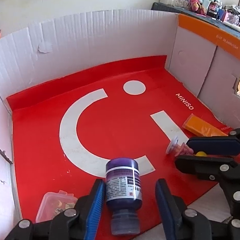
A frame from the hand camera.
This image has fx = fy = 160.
gripper opening for the purple bottle at pixel x=123, y=191: 2.6 cm
depth reading for the cardboard box at pixel x=104, y=40: 17.7 cm
